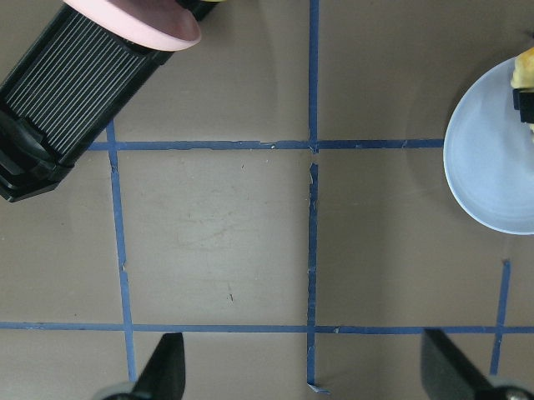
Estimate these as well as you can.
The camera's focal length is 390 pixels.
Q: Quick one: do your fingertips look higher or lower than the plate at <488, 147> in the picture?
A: In the picture, the fingertips appear lower than the plate at <488, 147>.
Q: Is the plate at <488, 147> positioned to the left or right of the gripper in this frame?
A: Hmm, right.
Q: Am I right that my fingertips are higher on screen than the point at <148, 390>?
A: Yes.
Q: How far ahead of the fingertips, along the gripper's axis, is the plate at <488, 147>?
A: Approximately 0.296 m.
